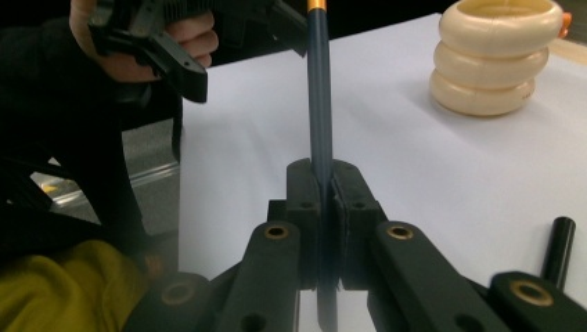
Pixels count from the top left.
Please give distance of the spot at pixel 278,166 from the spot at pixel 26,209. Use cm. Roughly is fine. 28 cm
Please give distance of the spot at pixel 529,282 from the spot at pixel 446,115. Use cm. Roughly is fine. 32 cm
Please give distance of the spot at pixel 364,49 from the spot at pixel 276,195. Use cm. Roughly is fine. 34 cm
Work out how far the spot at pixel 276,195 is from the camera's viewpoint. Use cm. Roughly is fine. 28 cm
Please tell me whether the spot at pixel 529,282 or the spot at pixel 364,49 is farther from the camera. the spot at pixel 364,49
